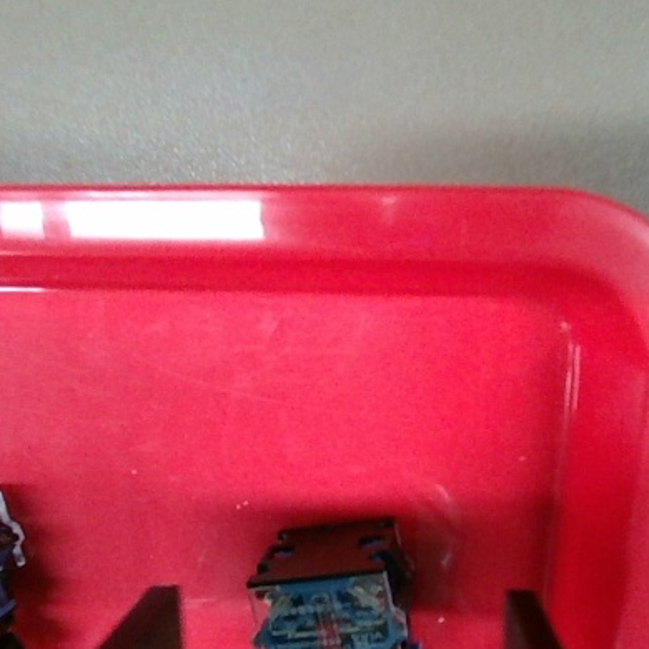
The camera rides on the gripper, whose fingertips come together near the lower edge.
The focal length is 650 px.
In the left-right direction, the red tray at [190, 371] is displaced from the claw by 4 cm to the left.
